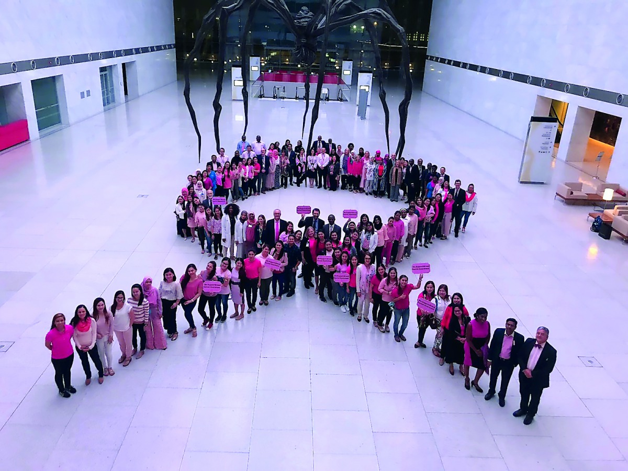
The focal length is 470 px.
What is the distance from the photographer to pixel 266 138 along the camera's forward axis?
19.8m

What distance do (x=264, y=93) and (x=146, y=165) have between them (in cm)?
1701

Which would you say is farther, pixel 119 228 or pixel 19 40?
pixel 19 40

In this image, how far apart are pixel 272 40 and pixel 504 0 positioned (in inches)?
1027

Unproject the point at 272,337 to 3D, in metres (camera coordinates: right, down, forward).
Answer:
(-0.66, 1.62, 7.43)

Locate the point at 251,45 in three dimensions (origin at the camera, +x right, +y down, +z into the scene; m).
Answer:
(-5.94, -18.06, 44.44)

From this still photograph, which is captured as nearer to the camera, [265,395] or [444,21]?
[265,395]

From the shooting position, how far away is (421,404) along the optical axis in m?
6.14

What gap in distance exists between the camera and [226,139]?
759 inches

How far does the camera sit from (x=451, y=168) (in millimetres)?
16938

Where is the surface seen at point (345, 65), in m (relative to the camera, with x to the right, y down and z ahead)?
(2.30, -12.33, 33.97)

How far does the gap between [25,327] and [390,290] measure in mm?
5713

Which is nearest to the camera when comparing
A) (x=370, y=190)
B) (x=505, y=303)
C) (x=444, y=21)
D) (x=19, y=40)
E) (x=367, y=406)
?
(x=367, y=406)

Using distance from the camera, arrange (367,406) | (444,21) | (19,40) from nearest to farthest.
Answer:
1. (367,406)
2. (19,40)
3. (444,21)

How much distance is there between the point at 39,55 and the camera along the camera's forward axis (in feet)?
62.4

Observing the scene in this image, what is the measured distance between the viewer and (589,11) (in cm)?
1698

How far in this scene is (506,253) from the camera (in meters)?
10.7

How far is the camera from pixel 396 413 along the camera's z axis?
5.96 metres

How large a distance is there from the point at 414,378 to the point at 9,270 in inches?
306

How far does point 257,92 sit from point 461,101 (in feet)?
44.0

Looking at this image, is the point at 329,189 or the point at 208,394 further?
the point at 329,189

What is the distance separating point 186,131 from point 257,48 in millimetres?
29521

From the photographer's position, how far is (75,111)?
74.0 ft
